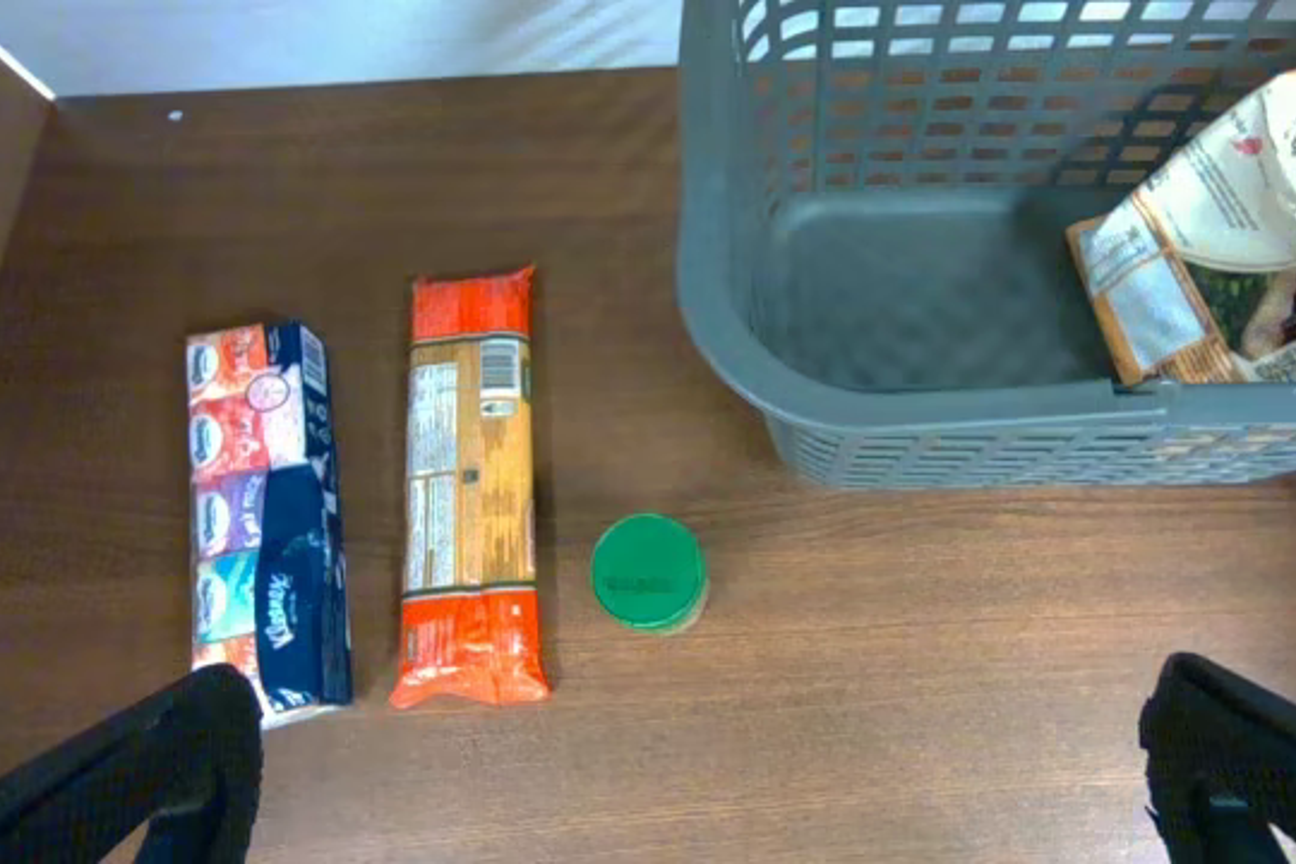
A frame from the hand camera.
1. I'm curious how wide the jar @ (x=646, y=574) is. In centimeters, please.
~6.7 centimeters.
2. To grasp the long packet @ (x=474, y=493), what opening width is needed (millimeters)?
~86 millimeters.
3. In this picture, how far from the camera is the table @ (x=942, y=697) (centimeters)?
~50.6 centimeters.
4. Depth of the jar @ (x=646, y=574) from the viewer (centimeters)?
~44.9 centimeters.
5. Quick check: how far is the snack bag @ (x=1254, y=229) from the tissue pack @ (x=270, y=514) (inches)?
~24.7 inches.
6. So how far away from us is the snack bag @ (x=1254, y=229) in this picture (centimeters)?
~45.4 centimeters.
